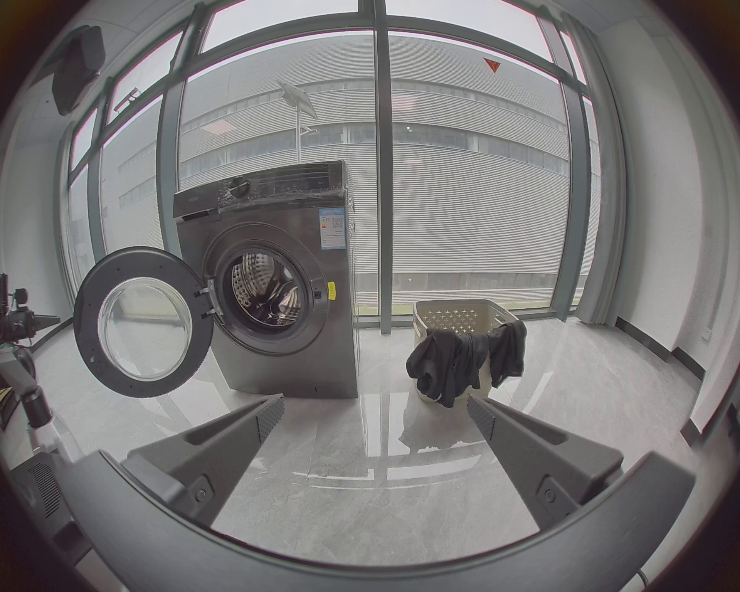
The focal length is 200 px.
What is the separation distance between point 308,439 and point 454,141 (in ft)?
5.271

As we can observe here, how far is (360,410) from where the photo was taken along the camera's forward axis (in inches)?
27.92

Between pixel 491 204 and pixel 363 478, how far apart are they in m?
1.509

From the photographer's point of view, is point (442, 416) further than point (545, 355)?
No

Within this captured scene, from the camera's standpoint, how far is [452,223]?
3.716 feet

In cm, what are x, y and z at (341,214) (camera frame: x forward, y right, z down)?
(49.4, -7.7, -21.3)

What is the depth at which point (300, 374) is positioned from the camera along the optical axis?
0.689 metres

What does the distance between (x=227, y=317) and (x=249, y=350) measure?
14.6cm

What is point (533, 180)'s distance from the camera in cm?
100.4

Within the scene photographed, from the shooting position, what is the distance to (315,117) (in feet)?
2.876

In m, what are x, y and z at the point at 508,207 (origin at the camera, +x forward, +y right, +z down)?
(1.085, 0.906, -0.587)

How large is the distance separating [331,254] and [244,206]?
0.284m

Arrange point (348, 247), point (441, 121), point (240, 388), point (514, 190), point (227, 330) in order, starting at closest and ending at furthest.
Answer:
point (348, 247) < point (227, 330) < point (240, 388) < point (441, 121) < point (514, 190)

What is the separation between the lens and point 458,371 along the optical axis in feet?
1.902

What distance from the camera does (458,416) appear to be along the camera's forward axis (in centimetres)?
65.5

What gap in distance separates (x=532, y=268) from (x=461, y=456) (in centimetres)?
139.7

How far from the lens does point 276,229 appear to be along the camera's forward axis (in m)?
0.501

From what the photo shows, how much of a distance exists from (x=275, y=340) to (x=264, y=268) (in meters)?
0.245

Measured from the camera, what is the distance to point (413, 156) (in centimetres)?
97.9

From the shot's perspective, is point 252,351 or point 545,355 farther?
point 545,355

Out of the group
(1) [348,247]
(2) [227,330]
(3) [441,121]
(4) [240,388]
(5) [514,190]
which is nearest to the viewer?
(1) [348,247]

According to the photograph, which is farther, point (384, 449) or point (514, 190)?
point (514, 190)

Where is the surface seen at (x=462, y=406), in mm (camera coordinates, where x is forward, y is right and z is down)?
(696, 366, 440)
